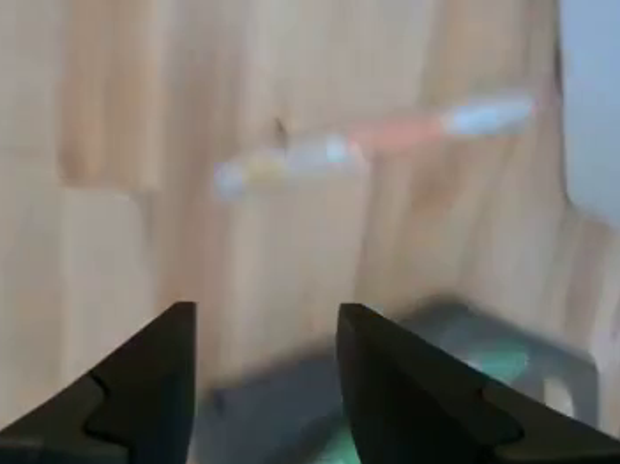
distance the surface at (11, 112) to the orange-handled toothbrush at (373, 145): 17cm
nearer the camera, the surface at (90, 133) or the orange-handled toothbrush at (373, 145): The surface at (90, 133)
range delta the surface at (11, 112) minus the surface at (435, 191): -10cm
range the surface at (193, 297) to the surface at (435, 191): 14cm
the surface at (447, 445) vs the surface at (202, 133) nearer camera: The surface at (447, 445)
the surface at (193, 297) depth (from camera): 29cm
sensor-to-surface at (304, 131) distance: 28cm
